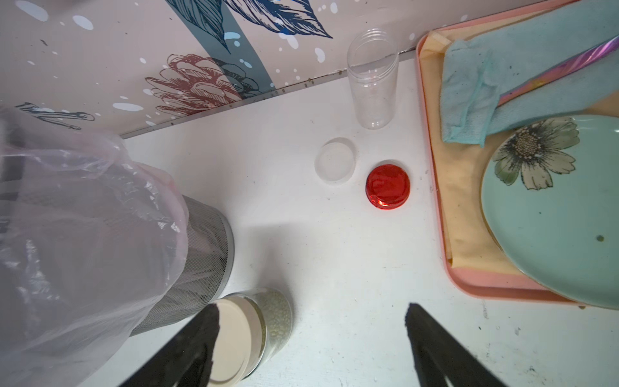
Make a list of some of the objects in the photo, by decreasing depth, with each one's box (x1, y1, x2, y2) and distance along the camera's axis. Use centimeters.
1. mesh trash bin: [132, 196, 234, 335]; 32.2 cm
2. red bottle cap: [366, 164, 410, 210]; 32.1 cm
3. light blue cloth: [440, 0, 619, 146]; 30.1 cm
4. yellow cloth: [419, 11, 619, 274]; 29.5 cm
5. clear plastic cup: [347, 28, 398, 129]; 26.7 cm
6. pink tray: [416, 0, 578, 305]; 26.3 cm

